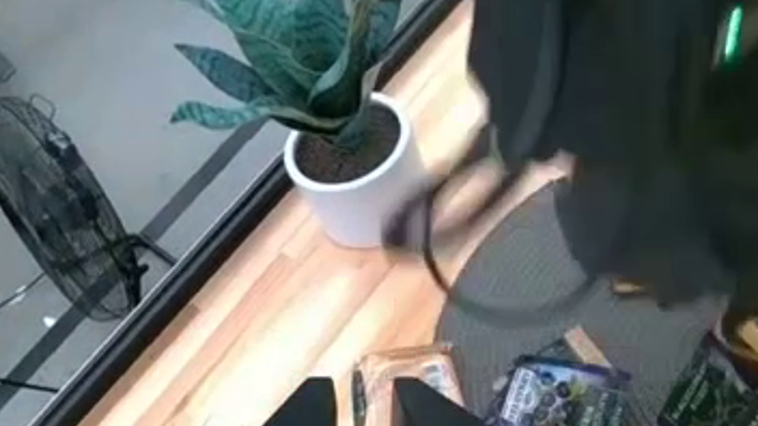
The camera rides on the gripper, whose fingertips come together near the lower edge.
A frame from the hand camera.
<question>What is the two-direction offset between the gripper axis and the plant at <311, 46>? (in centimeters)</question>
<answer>Move 0.5 centimeters left and 5.2 centimeters up.</answer>
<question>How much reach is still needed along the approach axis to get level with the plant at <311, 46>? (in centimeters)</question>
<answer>36.5 centimeters along the approach axis.</answer>
